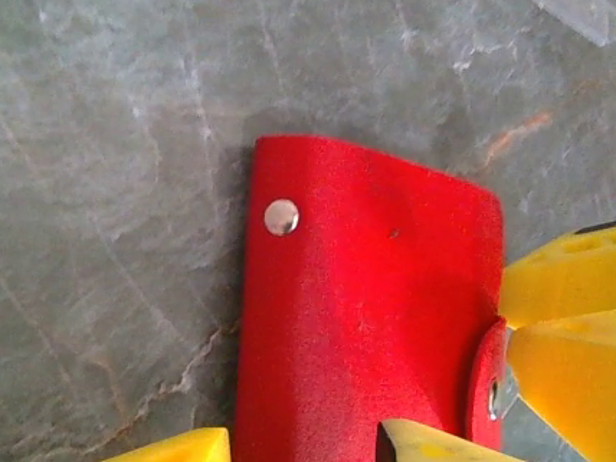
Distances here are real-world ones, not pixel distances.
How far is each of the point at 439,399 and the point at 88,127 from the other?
0.095 meters

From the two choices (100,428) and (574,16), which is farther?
(574,16)

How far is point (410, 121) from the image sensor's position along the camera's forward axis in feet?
0.511

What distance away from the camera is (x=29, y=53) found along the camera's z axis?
0.288 feet

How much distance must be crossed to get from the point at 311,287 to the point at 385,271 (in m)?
0.020

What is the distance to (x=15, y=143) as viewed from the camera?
0.086 metres

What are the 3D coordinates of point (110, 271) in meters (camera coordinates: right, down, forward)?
(-0.034, 0.007, 0.095)

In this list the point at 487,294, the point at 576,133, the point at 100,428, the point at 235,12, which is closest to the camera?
the point at 100,428

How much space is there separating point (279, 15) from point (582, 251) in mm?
117

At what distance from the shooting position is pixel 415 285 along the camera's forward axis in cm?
12.6

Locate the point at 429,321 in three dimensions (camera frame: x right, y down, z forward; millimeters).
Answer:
(28, 21, 129)

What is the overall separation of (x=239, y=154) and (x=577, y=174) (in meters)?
0.171

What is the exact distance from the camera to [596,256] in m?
0.164

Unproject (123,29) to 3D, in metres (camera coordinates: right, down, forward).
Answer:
(-0.032, -0.035, 0.099)

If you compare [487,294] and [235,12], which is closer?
[235,12]

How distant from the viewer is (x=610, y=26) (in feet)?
0.868

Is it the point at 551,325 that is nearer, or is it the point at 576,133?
the point at 551,325

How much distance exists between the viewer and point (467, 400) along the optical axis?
0.448 feet

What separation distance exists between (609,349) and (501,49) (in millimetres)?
116

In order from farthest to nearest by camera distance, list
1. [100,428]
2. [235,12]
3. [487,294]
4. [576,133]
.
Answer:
[576,133], [487,294], [235,12], [100,428]

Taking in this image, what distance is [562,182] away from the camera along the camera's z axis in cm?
22.3

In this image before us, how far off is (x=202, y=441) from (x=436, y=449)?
34mm

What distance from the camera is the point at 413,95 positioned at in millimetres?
157
